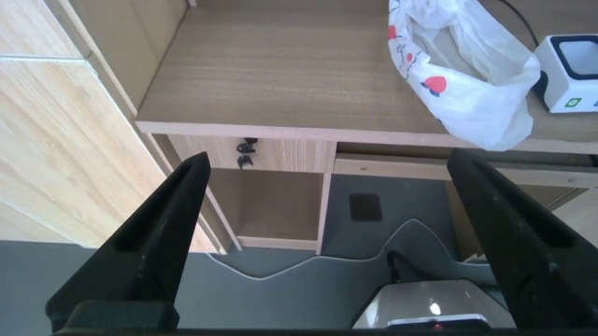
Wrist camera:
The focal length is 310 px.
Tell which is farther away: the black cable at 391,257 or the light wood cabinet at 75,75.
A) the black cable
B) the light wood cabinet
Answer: A)
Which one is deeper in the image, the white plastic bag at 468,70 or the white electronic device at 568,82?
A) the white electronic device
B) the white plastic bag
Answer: B)
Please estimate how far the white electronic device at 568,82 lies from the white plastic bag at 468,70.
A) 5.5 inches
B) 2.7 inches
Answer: A)
